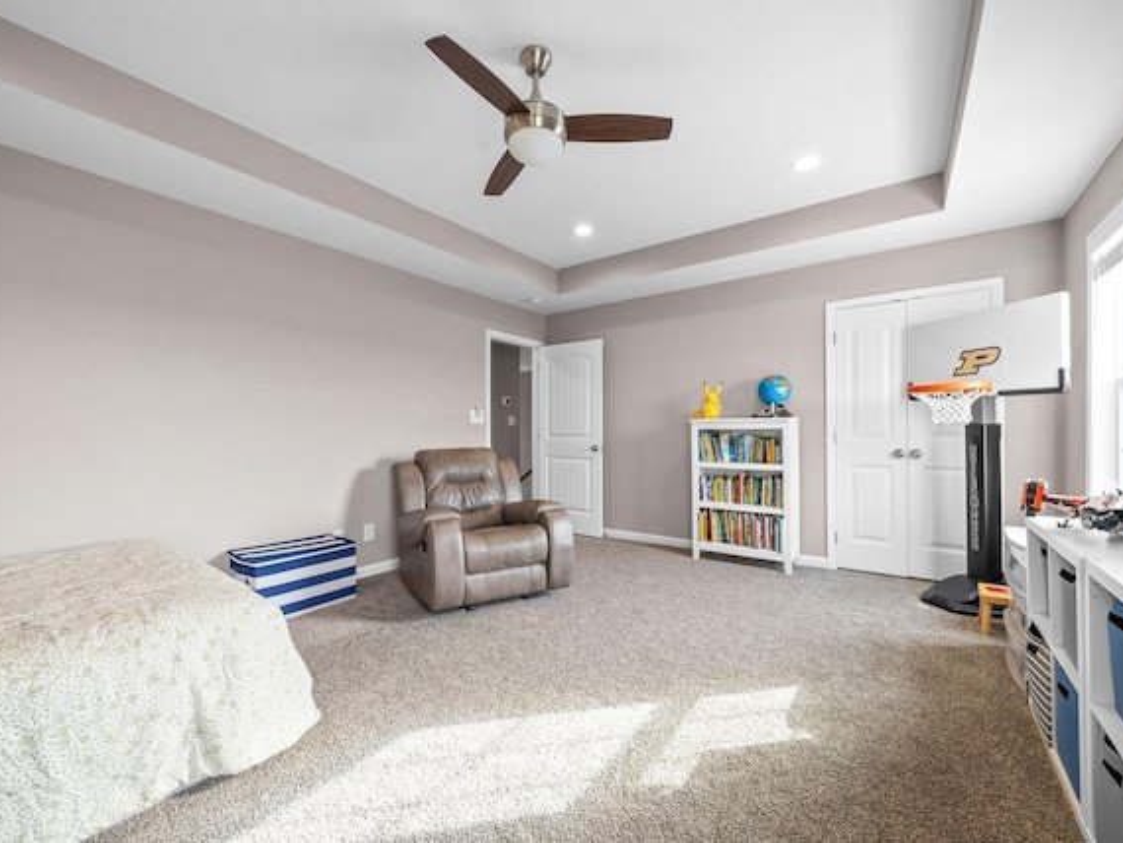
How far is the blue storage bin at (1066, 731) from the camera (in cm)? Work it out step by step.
Edge pixels: (1057, 663), (1078, 799)
Real size: about 39.6 cm
Size in the image = sqrt((1078 - 1057)^2 + (799 - 663)^2) = 138 px
Focal length: about 510 px
Depth = focal length * real size / size in the image = 510 * 39.6 / 138 = 146.3 cm
